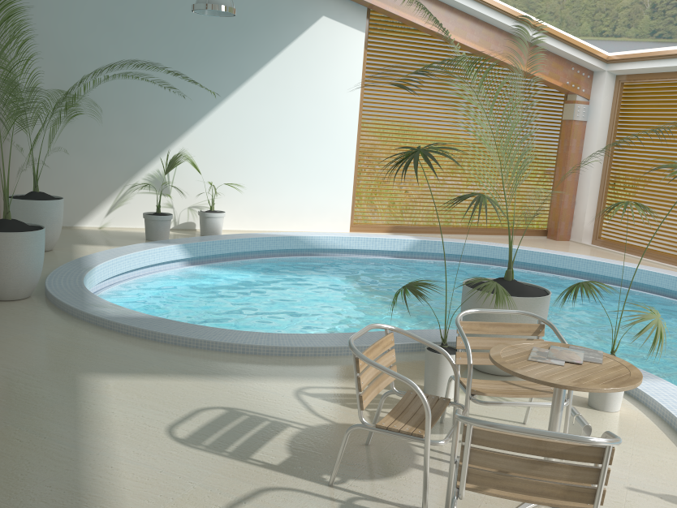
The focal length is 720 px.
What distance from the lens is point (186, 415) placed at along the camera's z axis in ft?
13.9

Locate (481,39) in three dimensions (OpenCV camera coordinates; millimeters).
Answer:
(2376, -3558, 12077)

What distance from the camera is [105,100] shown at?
10.5 m

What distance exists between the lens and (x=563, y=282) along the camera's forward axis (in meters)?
10.7

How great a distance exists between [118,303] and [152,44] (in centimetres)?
468

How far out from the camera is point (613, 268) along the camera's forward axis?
422 inches

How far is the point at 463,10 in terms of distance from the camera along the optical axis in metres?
11.8

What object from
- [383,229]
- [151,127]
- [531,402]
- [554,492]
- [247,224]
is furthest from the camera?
[383,229]

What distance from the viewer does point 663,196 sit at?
39.4 feet

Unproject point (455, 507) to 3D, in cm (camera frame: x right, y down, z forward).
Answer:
(45, 98, 276)

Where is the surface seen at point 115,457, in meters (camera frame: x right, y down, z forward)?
(-1.14, 1.04, 3.65)

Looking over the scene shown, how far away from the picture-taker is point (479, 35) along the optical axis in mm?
12052

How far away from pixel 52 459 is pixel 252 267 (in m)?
6.58

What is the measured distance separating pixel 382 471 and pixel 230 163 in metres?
8.24

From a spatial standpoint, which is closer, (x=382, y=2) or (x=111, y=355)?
(x=111, y=355)

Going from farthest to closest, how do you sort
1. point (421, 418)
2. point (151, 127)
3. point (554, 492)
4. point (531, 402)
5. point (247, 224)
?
point (247, 224) > point (151, 127) > point (531, 402) > point (421, 418) > point (554, 492)

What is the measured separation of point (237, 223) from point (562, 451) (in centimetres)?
933

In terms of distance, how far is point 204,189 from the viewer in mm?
11254

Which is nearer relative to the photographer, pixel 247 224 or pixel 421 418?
pixel 421 418

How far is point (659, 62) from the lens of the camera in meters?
11.5

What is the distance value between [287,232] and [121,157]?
8.98 ft

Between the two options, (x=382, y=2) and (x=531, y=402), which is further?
(x=382, y=2)

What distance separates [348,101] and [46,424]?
344 inches
